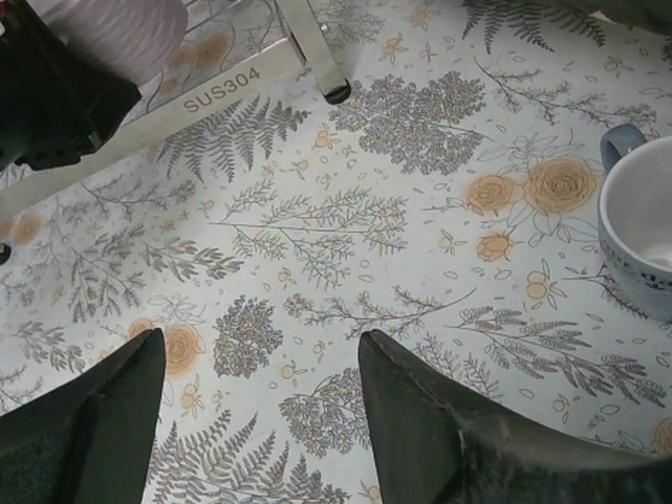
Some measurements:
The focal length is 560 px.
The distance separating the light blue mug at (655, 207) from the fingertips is 23.9 centimeters.
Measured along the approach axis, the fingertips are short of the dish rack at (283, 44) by 30.7 centimeters.
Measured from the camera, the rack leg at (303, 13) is 38.8 centimeters away.
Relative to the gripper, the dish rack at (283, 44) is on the right.
